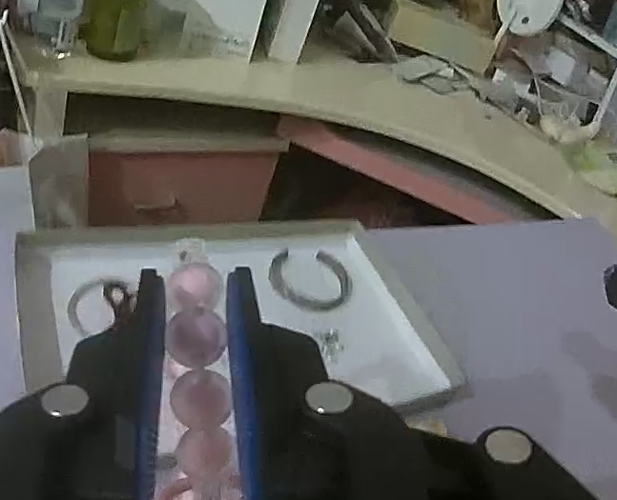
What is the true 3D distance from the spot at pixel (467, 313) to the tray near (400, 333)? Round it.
~9 cm.
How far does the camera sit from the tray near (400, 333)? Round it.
~48 cm.
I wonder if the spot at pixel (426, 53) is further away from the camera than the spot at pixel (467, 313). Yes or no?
Yes.
